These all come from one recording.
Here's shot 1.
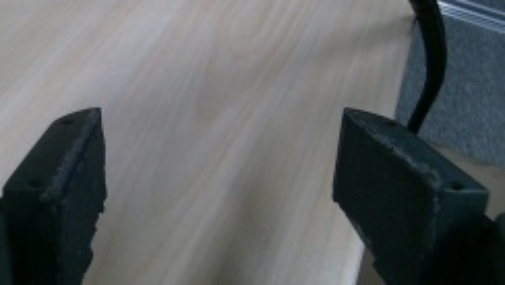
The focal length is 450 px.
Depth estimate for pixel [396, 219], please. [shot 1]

3.4 in

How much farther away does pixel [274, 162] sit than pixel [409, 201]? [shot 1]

3.5 in

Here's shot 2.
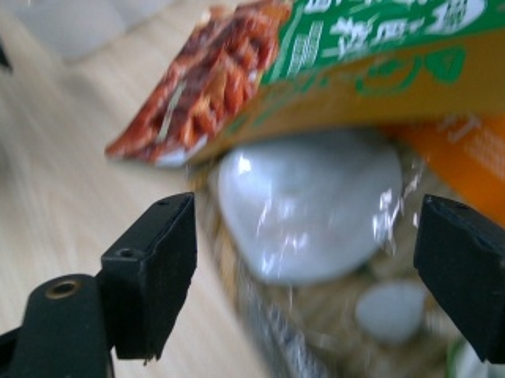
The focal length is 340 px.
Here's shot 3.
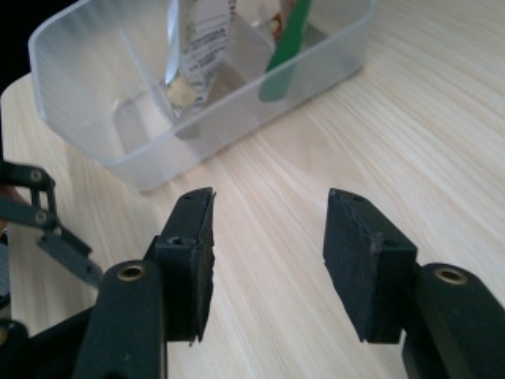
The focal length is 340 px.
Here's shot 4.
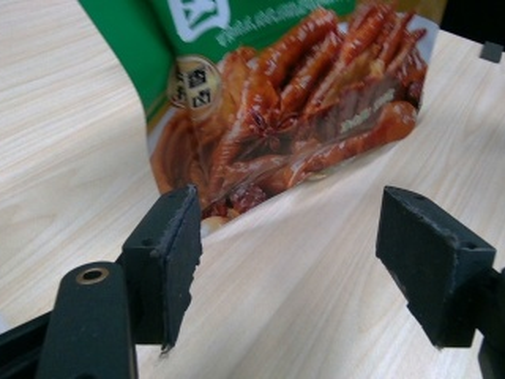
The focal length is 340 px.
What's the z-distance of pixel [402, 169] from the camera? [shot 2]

5.5 in

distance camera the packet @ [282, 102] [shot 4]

6.9 in

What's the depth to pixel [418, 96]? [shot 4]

9.8 in

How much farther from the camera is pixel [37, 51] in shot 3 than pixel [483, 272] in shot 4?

7.0 in

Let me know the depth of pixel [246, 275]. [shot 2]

5.9 in

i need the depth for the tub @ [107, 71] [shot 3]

12.1 in

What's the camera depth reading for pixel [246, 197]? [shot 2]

6.1 in

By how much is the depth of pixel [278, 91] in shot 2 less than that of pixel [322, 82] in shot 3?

3.3 in

